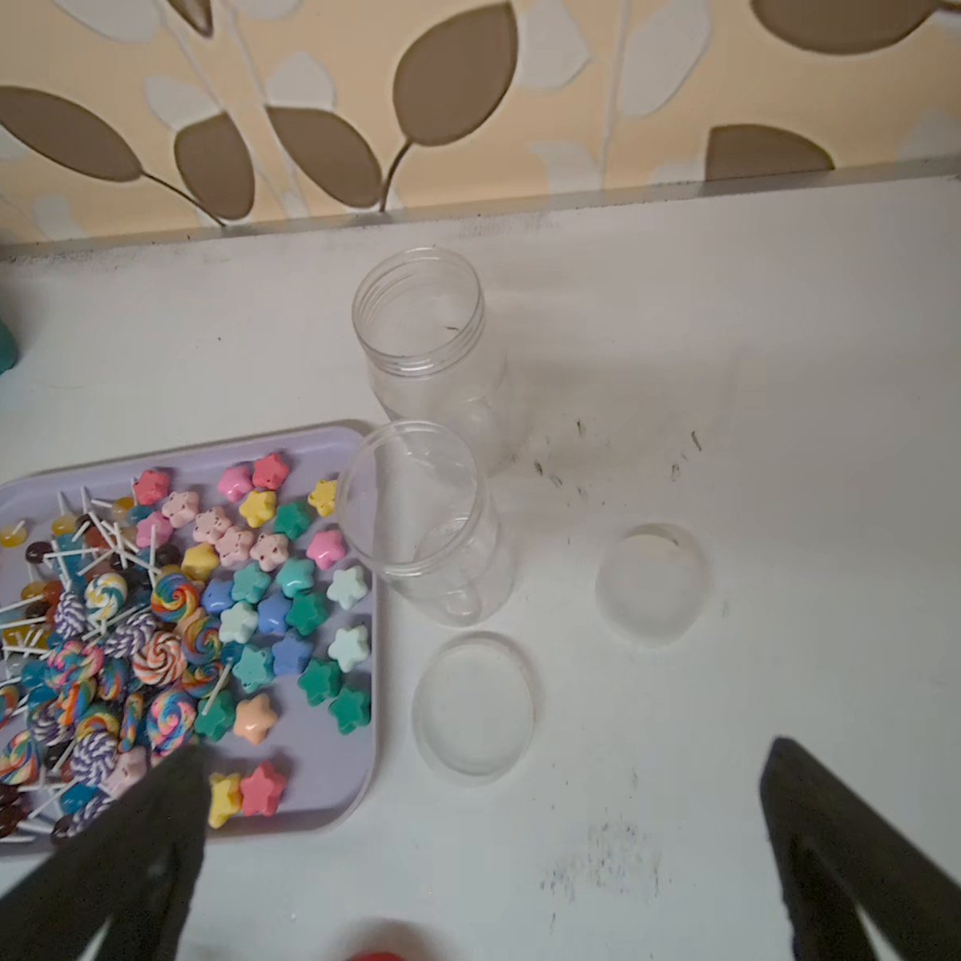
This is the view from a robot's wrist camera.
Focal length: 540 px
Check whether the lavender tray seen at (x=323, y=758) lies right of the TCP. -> no
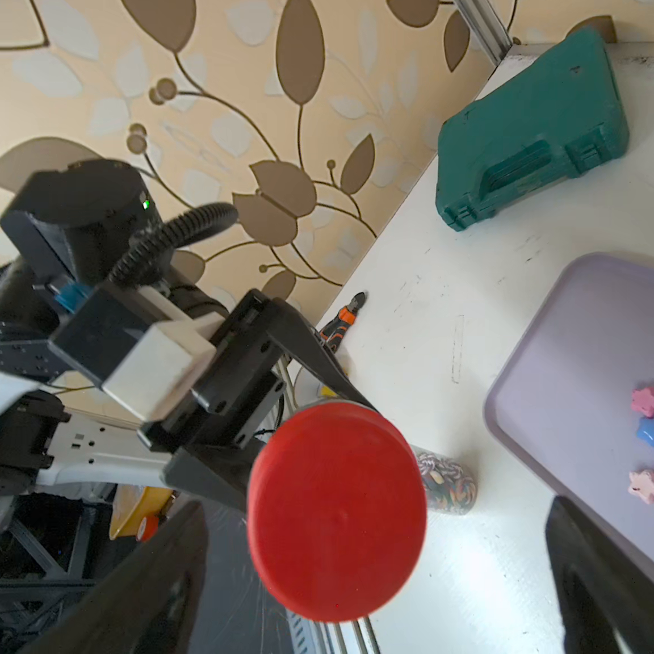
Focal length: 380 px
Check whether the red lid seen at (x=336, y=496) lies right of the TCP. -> no
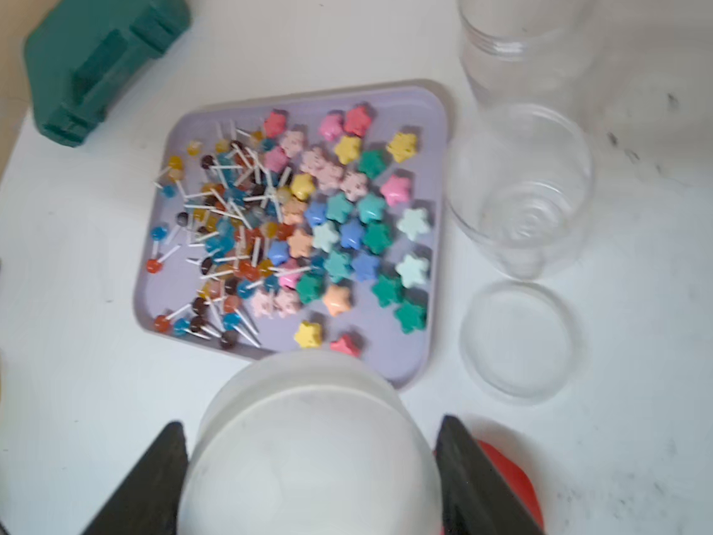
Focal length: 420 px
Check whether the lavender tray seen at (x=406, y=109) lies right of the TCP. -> yes
